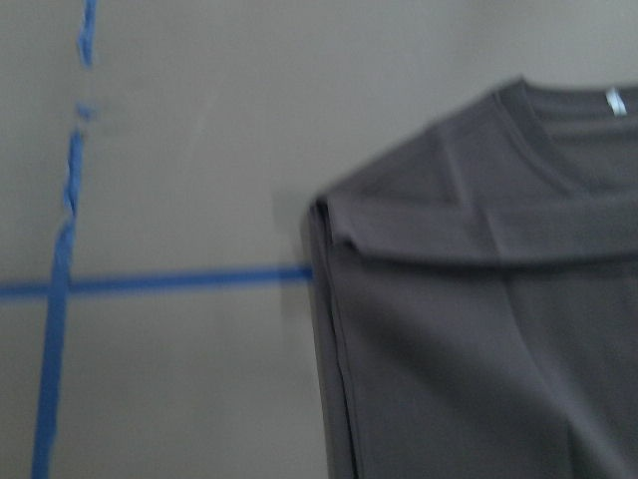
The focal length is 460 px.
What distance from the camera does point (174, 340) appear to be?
9.35 inches

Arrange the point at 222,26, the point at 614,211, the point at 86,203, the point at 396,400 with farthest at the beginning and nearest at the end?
the point at 222,26
the point at 614,211
the point at 86,203
the point at 396,400

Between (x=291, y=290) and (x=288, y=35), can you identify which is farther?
(x=288, y=35)

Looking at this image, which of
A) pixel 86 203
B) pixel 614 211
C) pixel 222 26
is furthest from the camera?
pixel 222 26

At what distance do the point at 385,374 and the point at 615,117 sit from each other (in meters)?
0.227

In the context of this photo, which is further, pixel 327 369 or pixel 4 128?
pixel 4 128

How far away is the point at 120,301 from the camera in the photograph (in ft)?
0.792

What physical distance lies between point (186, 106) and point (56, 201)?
92 mm

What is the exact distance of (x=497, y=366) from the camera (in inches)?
9.66

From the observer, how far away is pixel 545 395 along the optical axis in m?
0.242

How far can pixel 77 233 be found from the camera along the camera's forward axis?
0.824ft

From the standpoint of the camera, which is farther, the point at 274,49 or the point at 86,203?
the point at 274,49

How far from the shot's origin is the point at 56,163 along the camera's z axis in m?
0.262

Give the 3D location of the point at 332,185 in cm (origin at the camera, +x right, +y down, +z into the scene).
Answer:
(0.8, -3.3, 27.1)

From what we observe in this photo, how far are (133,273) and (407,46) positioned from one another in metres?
0.223

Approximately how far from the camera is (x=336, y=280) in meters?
0.252

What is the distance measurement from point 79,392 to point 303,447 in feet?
0.371

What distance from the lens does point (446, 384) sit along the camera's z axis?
24.1 centimetres

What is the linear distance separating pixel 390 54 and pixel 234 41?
101mm

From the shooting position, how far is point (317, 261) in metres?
0.256

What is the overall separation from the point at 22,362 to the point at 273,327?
125mm

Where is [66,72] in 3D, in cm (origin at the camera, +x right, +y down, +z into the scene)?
(-15.4, -10.3, 28.1)

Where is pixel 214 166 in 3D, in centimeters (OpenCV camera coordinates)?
(-6.1, -4.4, 27.0)
